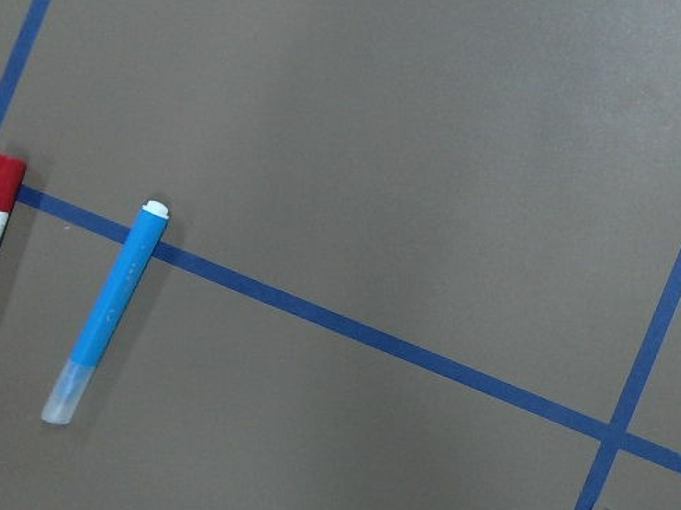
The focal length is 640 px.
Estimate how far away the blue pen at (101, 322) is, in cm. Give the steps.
True size: about 13.5 cm
Edges: (53, 423), (160, 202)
Size in the image = sqrt((160 - 53)^2 + (423 - 202)^2) = 246 px
Depth = focal length * true size / size in the image = 640 * 13.5 / 246 = 35.1 cm
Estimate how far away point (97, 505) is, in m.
0.360
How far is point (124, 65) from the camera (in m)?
0.367
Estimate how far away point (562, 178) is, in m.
0.358
